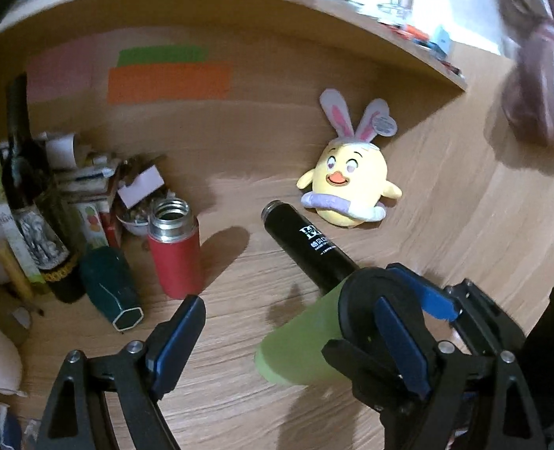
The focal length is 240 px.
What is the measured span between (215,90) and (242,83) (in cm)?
4.6

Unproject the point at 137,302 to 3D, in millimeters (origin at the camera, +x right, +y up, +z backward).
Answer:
(-161, -86, -231)

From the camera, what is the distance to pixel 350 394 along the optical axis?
0.727 ft

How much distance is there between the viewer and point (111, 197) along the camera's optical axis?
0.932 ft

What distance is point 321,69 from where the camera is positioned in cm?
38.7

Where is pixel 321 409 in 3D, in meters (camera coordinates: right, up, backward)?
(0.046, -0.202, -0.204)

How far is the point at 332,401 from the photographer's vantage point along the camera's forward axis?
0.700 feet

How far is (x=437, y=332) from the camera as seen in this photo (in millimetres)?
303

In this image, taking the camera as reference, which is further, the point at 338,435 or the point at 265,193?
the point at 265,193

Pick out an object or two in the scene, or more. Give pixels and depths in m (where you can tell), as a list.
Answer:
- red flask (176,249): 0.235 m
- wine bottle (27,183)
- yellow plush chick (349,175): 0.420 m
- green cup (305,344): 0.142 m
- black bottle (310,246): 0.342 m

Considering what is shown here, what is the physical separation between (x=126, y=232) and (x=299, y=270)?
30.7cm

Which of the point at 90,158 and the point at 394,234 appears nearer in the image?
the point at 90,158

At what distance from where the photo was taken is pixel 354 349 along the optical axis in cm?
9.0

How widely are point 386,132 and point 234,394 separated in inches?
19.91

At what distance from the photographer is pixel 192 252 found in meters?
0.25

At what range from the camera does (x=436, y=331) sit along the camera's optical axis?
0.30 meters

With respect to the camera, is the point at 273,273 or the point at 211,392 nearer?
the point at 211,392

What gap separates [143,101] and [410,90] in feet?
1.59
